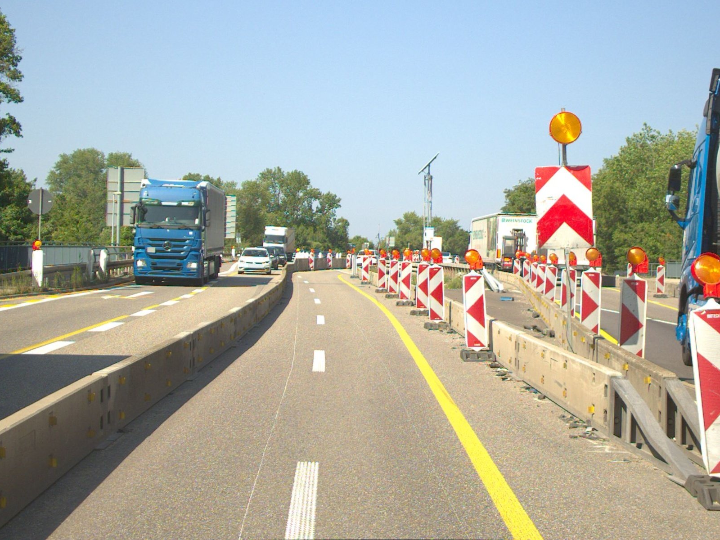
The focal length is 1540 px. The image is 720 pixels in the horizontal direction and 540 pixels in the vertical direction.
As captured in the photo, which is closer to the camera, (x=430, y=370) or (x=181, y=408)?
(x=181, y=408)

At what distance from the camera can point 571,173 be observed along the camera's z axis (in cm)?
1645

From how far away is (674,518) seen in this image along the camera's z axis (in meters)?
8.90

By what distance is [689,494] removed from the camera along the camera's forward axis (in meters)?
9.74

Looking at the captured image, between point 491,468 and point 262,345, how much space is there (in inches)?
534

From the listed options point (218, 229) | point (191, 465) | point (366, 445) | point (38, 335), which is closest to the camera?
point (191, 465)

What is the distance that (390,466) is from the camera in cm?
1084

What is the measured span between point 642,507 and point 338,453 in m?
2.96

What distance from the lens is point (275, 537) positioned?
26.8ft

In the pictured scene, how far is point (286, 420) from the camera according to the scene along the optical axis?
45.6 ft

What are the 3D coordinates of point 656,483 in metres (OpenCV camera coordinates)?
(1.96, 1.40, 10.17)

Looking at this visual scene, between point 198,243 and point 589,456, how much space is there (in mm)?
46913

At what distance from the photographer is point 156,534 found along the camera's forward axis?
8349mm

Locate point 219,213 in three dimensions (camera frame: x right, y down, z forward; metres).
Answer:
(-5.37, -2.13, 58.85)

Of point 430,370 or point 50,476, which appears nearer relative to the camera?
point 50,476

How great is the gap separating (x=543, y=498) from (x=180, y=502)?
225cm

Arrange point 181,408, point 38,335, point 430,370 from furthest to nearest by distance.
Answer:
point 38,335 → point 430,370 → point 181,408

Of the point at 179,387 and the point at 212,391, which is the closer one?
the point at 179,387

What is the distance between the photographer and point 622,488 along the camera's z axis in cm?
1001

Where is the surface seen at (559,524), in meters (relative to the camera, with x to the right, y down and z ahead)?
(1.12, 1.42, 8.61)

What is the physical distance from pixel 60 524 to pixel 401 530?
6.15 ft

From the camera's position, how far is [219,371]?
62.3 ft

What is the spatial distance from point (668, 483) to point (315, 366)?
10194 mm
